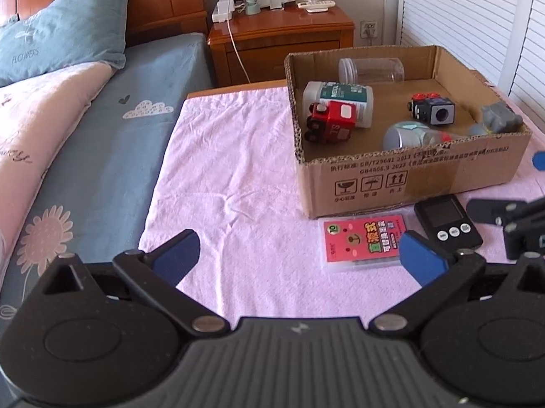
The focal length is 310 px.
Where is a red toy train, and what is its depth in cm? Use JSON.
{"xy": [331, 121], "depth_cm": 31.7}
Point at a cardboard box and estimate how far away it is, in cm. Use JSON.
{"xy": [348, 177], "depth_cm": 26.4}
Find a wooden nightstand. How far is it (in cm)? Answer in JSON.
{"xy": [265, 37], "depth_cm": 91.2}
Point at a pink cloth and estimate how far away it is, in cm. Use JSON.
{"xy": [228, 175], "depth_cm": 35.6}
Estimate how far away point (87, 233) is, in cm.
39.1
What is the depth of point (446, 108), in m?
0.349
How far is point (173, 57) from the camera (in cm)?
85.2
